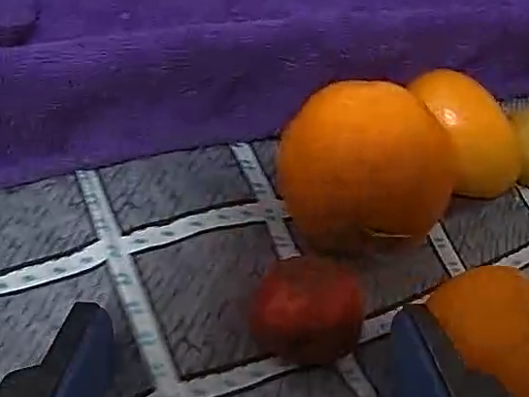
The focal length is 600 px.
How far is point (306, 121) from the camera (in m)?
0.135
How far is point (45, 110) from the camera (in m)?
0.127
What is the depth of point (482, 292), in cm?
11.7
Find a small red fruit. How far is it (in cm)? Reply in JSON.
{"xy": [308, 308], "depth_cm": 11.8}
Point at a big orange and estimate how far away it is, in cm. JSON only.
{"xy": [366, 162], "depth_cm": 12.7}
